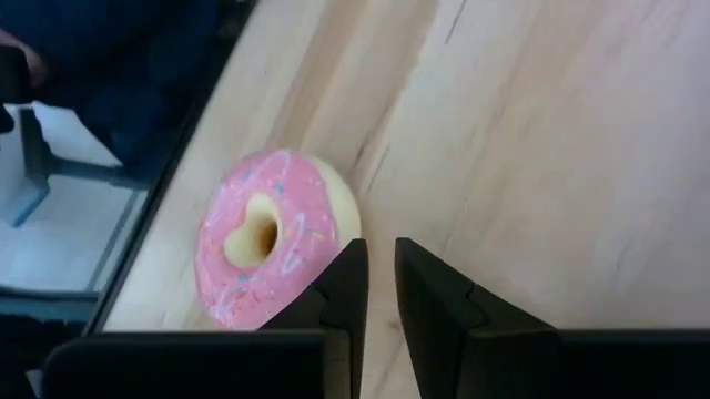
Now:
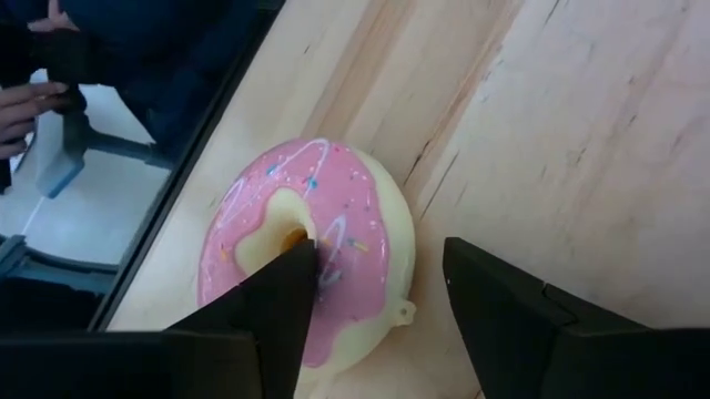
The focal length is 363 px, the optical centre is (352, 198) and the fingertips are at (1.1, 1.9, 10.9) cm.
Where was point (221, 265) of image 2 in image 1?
[213, 257]
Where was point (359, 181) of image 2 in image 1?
[314, 186]
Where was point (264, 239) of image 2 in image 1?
[245, 233]
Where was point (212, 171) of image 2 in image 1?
[190, 180]
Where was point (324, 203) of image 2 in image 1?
[288, 204]
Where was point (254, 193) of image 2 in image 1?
[234, 196]
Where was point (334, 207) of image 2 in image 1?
[296, 207]
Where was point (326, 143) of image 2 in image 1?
[287, 154]
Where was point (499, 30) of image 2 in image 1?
[415, 50]
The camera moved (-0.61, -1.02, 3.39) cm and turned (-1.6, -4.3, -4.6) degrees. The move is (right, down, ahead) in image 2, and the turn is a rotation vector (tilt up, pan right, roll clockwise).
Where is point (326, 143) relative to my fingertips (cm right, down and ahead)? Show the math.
Same point in image 1: (287, 154)
Lens distortion: small
Corrected for the turn = (287, 154) rotated by (1.6, 4.3, 4.6) degrees = (319, 140)
Disparity in x = 319 - 326 = -7 px, too small to triangulate
Estimated depth ≈ 11.6 cm
Right of the camera = (x - centre x) × depth / focal length = (326 - 352) × 11.6 / 363 = -0.8 cm
Down from the camera = (y - centre y) × depth / focal length = (143 - 198) × 11.6 / 363 = -1.8 cm
From the fingertips = (right, down, depth) - fingertips = (-0.8, -1.8, 11.6) - (1.1, 1.9, 10.9) = (-1.9, -3.7, 0.7) cm
If I closed now, would that point be between the fingertips? no
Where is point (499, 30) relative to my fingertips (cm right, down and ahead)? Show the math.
Same point in image 1: (415, 50)
Lens distortion: small
Corrected for the turn = (415, 50) rotated by (1.6, 4.3, 4.6) degrees = (457, 42)
Disparity in x = 457 - 499 = -42 px
Pixels from centre = 457 - 352 = 105 px
Depth = (focal length × move right - pixels from centre × move ahead) / disparity = (363 × (-0.61) - 105 × 3.39) / (-42) = (-221.43 - 355.95) / (-42) = -577.38 / (-42) = 13.7 cm
Right of the camera = (x - centre x) × depth / focal length = (499 - 352) × 13.7 / 363 = 5.5 cm
Down from the camera = (y - centre y) × depth / focal length = (30 - 198) × 13.7 / 363 = -6.3 cm
From the fingertips = (right, down, depth) - fingertips = (5.5, -6.3, 13.7) - (1.1, 1.9, 10.9) = (4.4, -8.2, 2.8) cm
If I closed now, would that point be between the fingertips? no
